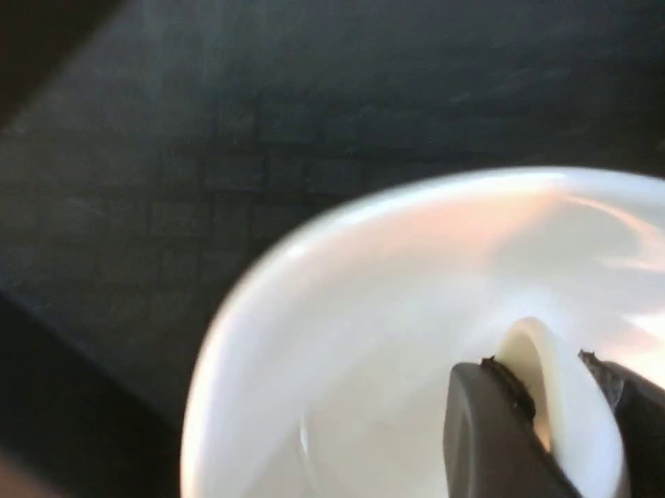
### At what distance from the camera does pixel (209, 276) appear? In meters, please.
~0.139 m

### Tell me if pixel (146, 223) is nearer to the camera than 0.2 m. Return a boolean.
true

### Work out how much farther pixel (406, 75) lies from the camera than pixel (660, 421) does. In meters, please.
~0.041 m

